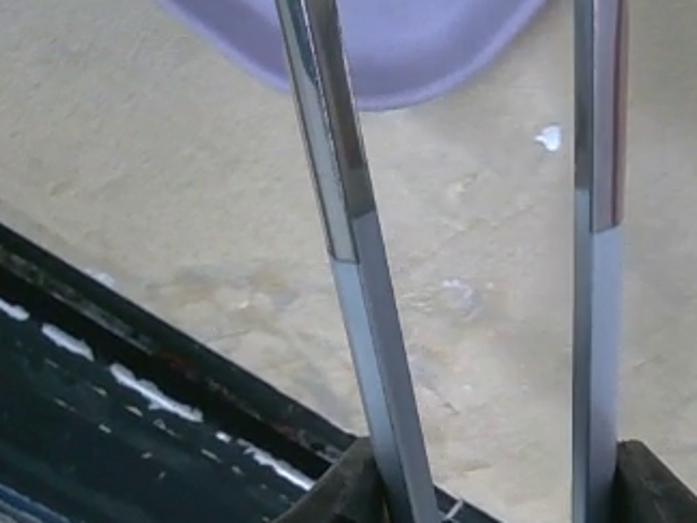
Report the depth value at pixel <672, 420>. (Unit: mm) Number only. 225
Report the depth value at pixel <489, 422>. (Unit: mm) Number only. 237
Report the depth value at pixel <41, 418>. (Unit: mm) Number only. 258
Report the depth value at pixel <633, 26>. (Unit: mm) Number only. 179
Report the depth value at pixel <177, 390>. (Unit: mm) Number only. 248
